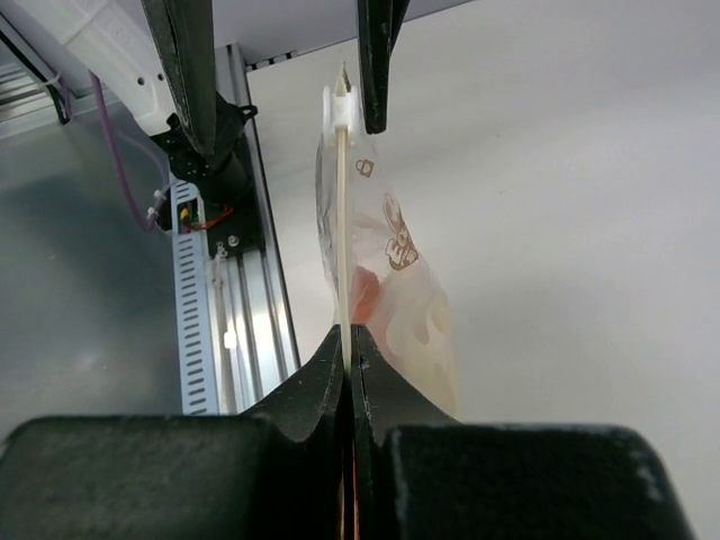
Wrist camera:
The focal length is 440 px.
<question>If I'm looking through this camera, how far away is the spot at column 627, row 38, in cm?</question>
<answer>59.4</answer>
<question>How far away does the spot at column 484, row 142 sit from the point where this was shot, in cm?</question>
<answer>55.5</answer>
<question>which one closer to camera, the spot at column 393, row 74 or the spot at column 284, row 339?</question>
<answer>spot at column 284, row 339</answer>
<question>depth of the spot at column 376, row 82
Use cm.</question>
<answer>12.1</answer>
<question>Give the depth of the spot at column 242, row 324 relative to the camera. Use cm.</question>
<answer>49.9</answer>
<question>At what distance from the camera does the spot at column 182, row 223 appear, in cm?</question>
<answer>57.5</answer>
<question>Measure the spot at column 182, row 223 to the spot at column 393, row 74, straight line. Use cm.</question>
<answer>36.3</answer>
